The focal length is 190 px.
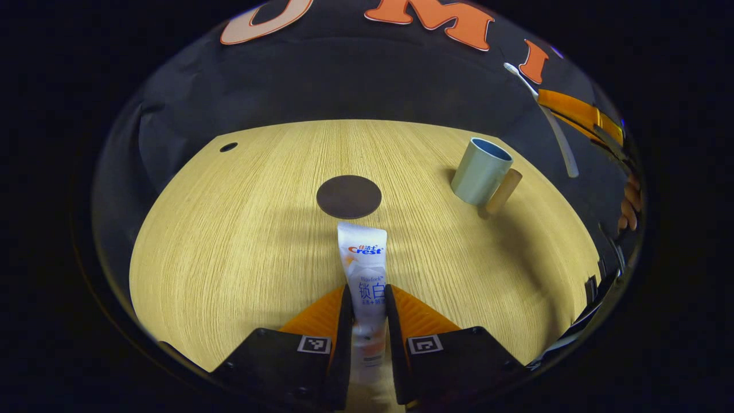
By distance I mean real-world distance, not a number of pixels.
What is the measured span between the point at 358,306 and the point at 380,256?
0.041m

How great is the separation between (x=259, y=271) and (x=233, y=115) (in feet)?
2.046

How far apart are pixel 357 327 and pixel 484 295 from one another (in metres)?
0.171

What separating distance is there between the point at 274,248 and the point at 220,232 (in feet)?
0.333

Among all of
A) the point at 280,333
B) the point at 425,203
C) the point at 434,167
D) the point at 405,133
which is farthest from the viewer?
the point at 405,133

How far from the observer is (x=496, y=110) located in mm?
490

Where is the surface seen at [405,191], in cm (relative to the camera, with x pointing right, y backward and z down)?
(6.3, -29.6, -3.6)

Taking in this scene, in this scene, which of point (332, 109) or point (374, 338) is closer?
point (374, 338)

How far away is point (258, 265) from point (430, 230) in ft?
0.748

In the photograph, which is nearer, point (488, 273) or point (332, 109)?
point (488, 273)

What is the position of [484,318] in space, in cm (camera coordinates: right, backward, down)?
(14.0, -14.9, 14.4)

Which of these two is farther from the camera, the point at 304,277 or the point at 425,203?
the point at 425,203

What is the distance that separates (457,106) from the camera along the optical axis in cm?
50.2

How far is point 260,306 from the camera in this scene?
0.487 feet

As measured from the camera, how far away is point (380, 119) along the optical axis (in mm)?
568

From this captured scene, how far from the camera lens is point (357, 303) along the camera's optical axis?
4.20 inches

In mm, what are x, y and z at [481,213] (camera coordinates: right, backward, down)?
(197, -271, 5)

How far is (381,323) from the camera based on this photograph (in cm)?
10.2

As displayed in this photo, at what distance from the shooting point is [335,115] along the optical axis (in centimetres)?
53.4

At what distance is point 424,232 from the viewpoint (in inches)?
9.39

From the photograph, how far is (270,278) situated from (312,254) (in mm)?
61

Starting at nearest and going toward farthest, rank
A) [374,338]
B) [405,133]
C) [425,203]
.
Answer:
[374,338] → [425,203] → [405,133]

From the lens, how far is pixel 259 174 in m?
0.308
